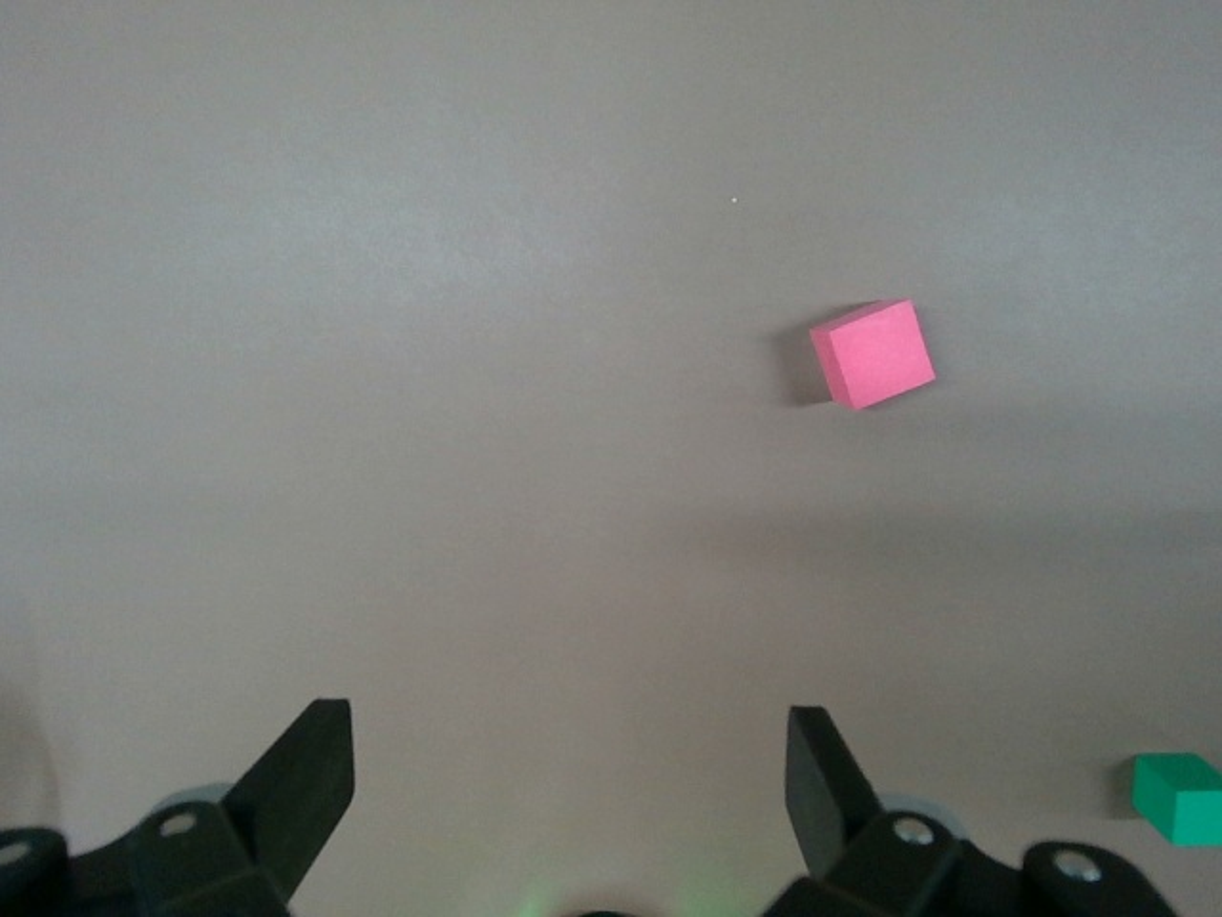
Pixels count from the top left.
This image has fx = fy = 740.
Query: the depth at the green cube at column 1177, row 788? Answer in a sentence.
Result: As far as I can tell, the green cube at column 1177, row 788 is 0.591 meters from the camera.
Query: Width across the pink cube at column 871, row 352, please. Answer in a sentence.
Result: The breadth of the pink cube at column 871, row 352 is about 0.069 meters.
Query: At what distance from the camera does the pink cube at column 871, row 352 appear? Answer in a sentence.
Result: The pink cube at column 871, row 352 has a depth from the camera of 0.510 meters.
